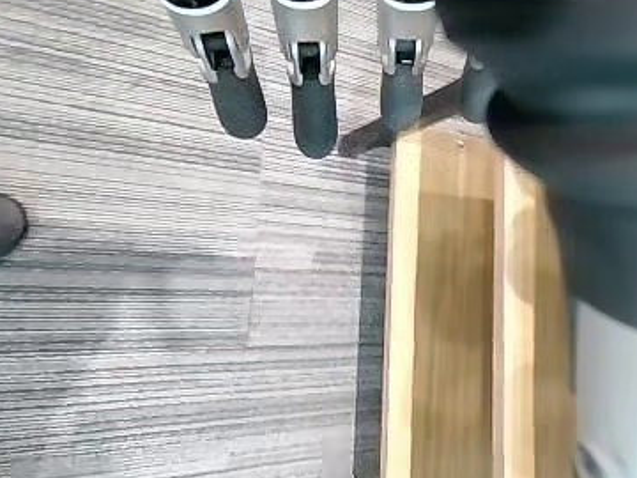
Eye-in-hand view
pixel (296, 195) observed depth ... 638 millimetres
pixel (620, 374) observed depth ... 89 millimetres
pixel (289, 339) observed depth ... 625 millimetres
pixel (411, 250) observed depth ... 581 millimetres
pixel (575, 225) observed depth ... 79 millimetres
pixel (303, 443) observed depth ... 627 millimetres
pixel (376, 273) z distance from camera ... 681 millimetres
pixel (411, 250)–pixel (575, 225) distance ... 507 millimetres
